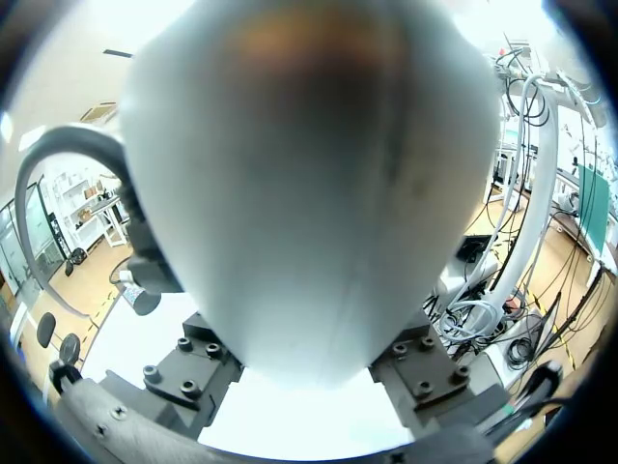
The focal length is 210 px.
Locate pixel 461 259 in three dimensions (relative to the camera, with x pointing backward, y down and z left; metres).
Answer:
(-0.852, 0.182, -0.809)

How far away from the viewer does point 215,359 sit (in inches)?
2.25

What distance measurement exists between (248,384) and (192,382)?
0.676ft

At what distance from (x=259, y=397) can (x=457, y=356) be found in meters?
0.975

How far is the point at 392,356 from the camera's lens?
61 mm

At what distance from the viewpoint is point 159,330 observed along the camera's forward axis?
0.843 ft

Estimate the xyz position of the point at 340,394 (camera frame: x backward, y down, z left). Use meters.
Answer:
(-0.166, 0.187, -0.035)

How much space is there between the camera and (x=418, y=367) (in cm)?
5.1

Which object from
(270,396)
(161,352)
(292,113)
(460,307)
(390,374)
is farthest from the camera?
(460,307)

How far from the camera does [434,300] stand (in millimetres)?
793

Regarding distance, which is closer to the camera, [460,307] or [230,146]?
[230,146]

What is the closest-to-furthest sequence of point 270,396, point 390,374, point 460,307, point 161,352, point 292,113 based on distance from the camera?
point 292,113 < point 390,374 < point 270,396 < point 161,352 < point 460,307

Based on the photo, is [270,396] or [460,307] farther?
[460,307]

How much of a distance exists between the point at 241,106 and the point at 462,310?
1.154 m

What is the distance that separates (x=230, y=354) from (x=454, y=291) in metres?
1.013

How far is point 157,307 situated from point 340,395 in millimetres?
368

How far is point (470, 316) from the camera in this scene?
2.437ft

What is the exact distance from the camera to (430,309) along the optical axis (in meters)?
0.785

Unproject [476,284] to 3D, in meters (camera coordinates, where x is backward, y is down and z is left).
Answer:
(-0.773, 0.314, -0.887)

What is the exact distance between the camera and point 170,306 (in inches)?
12.15

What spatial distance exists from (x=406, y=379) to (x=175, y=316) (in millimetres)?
382

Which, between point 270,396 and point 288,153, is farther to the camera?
point 270,396

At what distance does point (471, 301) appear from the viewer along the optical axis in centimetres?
70.3
